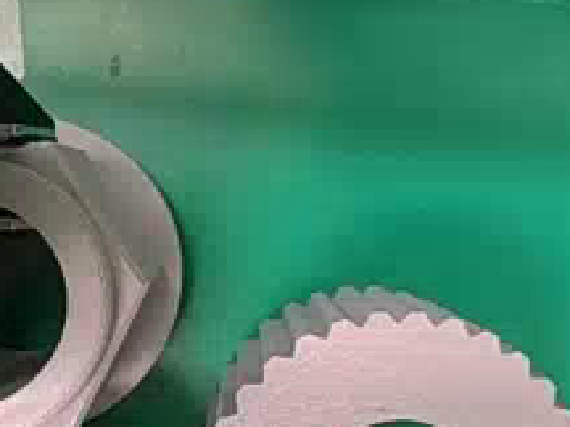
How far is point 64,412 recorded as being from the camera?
13.8cm

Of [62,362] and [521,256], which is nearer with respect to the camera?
[62,362]

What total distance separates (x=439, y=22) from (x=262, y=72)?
0.067 m

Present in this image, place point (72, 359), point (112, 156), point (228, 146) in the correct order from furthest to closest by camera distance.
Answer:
point (228, 146) → point (112, 156) → point (72, 359)

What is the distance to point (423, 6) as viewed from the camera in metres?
0.202

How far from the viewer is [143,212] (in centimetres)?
17.0

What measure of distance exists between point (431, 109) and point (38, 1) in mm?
145

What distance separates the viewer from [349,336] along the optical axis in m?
0.150

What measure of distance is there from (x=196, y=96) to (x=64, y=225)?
82 millimetres

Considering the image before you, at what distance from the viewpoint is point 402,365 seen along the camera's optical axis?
15.0 cm

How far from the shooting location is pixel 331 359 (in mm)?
150

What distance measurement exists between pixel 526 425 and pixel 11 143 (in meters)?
0.149

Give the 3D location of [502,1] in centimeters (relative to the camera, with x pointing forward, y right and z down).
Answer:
(20.4, 8.0, -7.8)

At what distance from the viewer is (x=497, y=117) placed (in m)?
0.205

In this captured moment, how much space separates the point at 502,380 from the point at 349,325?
4.3 cm

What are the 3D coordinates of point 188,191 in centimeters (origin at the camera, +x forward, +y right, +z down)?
(20.0, -3.4, -0.8)

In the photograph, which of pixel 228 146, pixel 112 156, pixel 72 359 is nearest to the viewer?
pixel 72 359

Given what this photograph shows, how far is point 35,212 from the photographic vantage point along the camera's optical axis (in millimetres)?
133

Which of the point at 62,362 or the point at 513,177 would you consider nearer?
the point at 62,362

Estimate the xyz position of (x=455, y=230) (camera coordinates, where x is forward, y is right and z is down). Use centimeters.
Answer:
(20.5, 6.1, 0.6)

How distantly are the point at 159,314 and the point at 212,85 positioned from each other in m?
0.081

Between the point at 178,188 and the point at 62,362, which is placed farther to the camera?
the point at 178,188

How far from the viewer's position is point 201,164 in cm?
20.0
